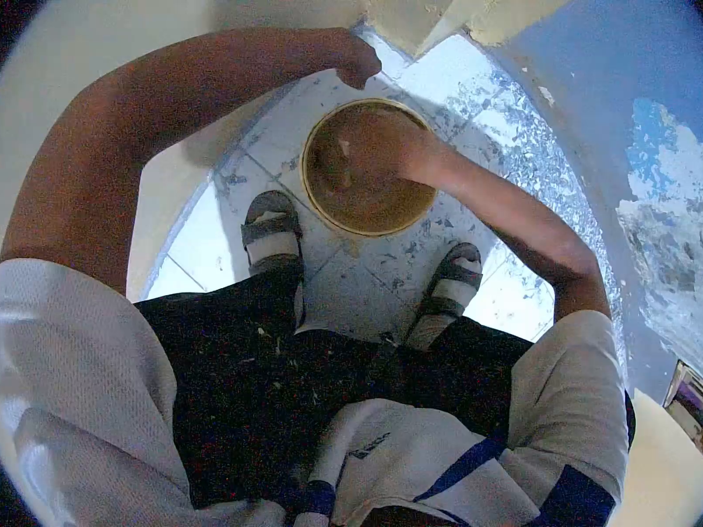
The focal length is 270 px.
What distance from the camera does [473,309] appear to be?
0.609 meters

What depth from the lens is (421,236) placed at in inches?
21.22

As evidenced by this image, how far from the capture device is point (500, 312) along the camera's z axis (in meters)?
0.616

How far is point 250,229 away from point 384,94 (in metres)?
0.372

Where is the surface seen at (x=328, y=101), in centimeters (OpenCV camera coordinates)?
(-4.7, -30.7, 44.6)

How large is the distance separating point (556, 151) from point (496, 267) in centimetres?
34.1

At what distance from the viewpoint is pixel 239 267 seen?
1.741 feet

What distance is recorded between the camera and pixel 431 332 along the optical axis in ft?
1.659

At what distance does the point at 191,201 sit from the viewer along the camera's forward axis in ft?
1.621

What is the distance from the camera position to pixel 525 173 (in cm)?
49.6

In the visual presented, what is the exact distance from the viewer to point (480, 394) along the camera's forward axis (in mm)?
409

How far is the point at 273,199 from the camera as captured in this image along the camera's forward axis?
1.615 ft

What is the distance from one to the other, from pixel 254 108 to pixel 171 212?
0.937 ft

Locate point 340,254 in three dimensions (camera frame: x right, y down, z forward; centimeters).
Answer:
(-2.1, -1.8, 54.3)

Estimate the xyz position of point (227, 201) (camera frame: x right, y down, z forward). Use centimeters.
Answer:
(-25.1, -12.4, 49.6)
